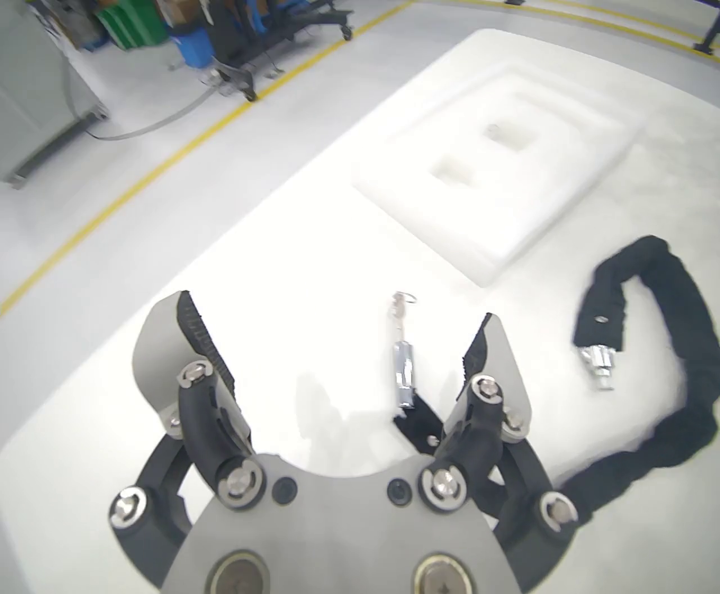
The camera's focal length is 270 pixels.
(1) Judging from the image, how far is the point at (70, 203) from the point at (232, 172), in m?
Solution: 1.093m
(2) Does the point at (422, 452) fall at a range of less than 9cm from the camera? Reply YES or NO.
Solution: NO
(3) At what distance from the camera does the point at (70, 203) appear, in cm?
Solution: 152.4cm
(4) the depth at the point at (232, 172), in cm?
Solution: 140.5cm
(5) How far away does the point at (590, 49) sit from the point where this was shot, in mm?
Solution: 1486mm
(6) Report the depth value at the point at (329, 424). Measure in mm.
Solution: 214mm
